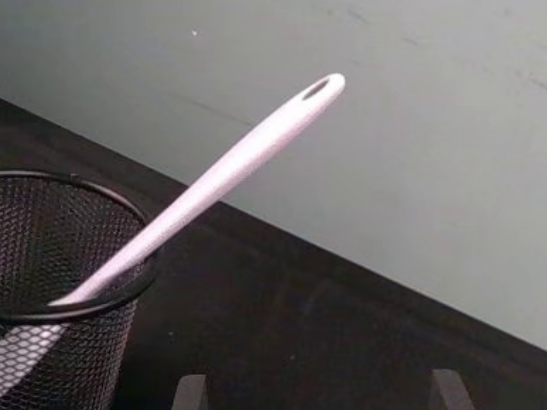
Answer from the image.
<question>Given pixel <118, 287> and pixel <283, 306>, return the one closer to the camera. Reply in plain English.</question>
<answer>Between pixel <118, 287> and pixel <283, 306>, the one that comes first in depth is pixel <118, 287>.</answer>
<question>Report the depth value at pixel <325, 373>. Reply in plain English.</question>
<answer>The camera is separated from pixel <325, 373> by 12.8 inches.</answer>
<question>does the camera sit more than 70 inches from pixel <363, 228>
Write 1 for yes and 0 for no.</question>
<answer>0</answer>
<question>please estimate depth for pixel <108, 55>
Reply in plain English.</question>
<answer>The camera sees pixel <108, 55> at a depth of 30.8 inches.</answer>
